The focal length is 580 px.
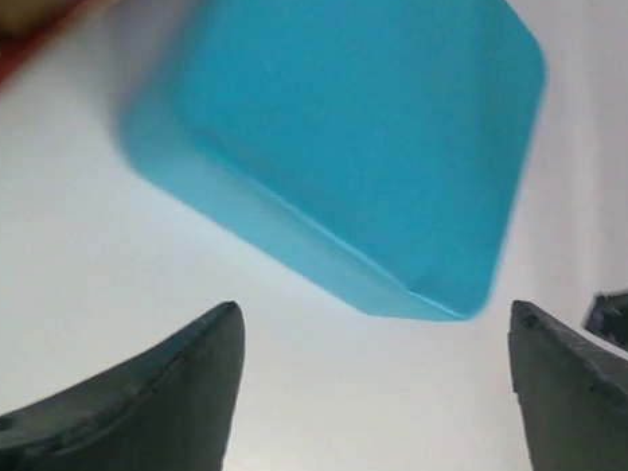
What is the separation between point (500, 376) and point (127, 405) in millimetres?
363

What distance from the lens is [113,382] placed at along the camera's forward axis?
3.80 inches

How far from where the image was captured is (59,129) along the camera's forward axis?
24.2cm

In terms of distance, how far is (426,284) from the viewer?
0.27 m

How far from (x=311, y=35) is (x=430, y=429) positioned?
24.8cm

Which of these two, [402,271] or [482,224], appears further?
[482,224]

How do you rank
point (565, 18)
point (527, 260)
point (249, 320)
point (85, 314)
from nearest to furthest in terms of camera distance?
point (85, 314)
point (249, 320)
point (527, 260)
point (565, 18)

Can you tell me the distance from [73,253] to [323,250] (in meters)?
0.10

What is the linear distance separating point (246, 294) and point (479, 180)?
131 mm

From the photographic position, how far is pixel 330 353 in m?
0.31

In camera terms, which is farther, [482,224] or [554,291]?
[554,291]

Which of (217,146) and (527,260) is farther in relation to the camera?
(527,260)

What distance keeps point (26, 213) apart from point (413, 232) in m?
0.16

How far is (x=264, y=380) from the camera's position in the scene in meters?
0.29

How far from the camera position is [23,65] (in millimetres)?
233

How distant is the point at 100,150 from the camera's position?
0.823ft

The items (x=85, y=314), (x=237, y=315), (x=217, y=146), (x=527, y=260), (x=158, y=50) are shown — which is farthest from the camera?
(x=527, y=260)

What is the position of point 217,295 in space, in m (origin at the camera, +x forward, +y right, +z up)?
(0.278, -0.044, -0.028)

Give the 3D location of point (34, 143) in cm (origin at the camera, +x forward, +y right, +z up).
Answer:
(23.7, -10.7, 3.5)

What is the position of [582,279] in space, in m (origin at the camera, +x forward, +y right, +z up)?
(0.474, 0.232, -0.038)

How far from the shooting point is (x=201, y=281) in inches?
10.75

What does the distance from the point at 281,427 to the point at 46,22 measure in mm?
207

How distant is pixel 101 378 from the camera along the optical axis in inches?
3.93
